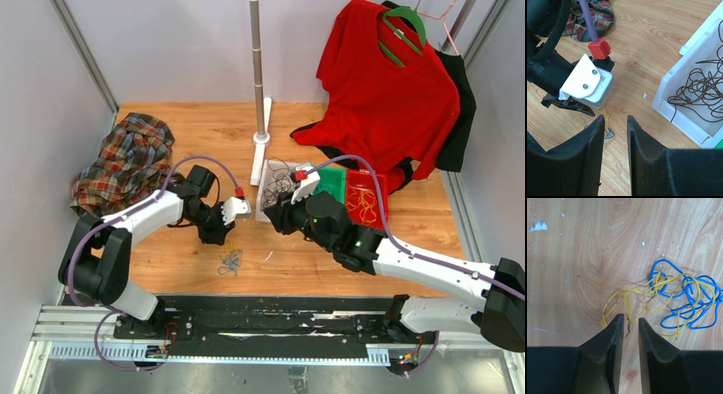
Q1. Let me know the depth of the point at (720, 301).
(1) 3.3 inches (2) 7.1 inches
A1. 2

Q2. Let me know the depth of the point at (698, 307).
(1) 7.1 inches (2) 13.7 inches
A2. 1

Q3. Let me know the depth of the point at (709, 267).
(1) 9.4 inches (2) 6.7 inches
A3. 2

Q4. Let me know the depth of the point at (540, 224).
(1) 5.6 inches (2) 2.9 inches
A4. 1

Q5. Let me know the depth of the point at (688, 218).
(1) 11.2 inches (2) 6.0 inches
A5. 2

